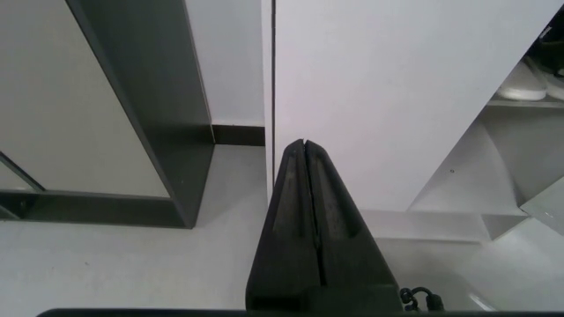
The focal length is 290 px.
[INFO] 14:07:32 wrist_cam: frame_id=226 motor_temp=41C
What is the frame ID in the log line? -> The frame ID is 226.
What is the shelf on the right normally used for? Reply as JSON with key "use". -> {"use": "storing things"}
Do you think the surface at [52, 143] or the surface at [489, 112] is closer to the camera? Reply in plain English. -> The surface at [52, 143] is closer.
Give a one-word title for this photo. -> Gripper
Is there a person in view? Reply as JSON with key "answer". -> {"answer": "no"}
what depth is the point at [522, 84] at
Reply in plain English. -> About 359 millimeters.
